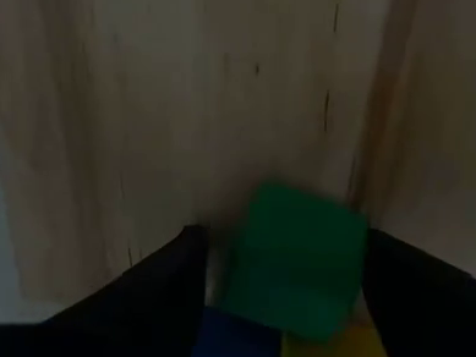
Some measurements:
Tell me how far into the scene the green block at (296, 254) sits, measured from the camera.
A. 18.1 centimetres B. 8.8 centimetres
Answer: B. 8.8 centimetres
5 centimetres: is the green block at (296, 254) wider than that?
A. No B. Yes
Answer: A. No
